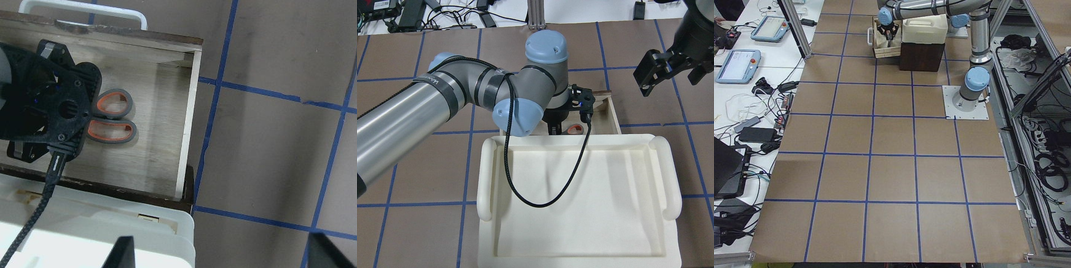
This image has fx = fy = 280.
To center the gripper's aim on the scissors located at column 110, row 117, which vertical direction in the camera picture? Up, in its own frame.
how far till the fingertips are even with the scissors located at column 110, row 117 Around 0.252 m to go.
Where is the scissors located at column 110, row 117 left-right relative to the gripper fingers, and how far? Just about 0.138 m left.
